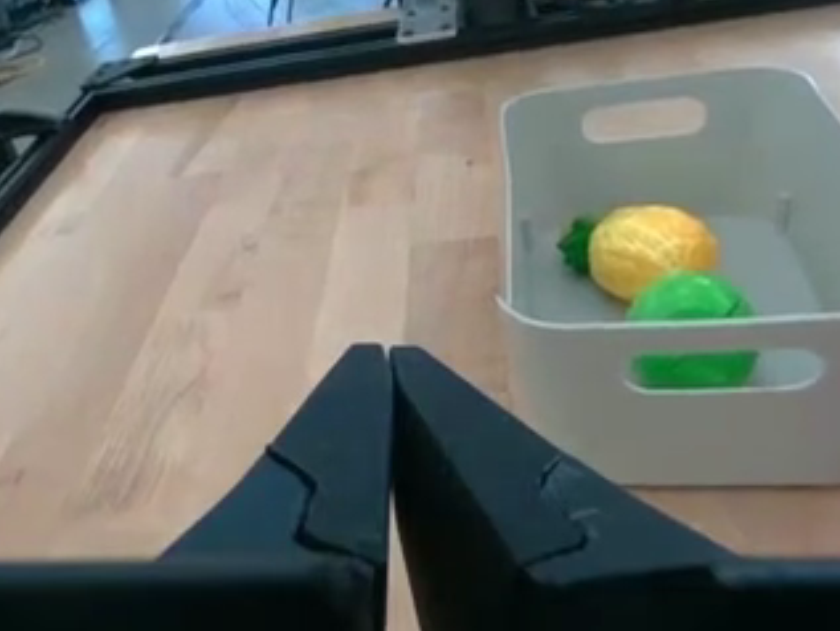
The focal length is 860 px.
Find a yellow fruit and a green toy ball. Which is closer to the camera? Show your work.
Yellow fruit: pixel (653, 242), depth ~ 37.0 cm
Green toy ball: pixel (687, 295), depth ~ 32.3 cm
Depths: 32.3 < 37.0
Closer to the camera: green toy ball
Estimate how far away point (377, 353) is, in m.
0.10
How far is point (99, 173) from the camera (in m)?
0.67
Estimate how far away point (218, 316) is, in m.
0.47
